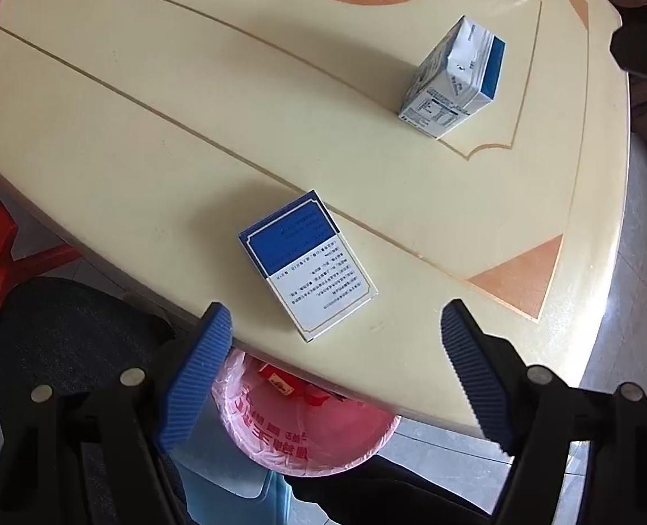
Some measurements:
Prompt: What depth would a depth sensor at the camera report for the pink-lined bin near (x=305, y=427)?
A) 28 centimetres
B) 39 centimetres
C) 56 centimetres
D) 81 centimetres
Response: C

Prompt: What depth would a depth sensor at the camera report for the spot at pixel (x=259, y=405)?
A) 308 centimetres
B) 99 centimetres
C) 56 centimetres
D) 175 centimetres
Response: C

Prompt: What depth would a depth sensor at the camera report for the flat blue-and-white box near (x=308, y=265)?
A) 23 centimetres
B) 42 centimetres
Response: A

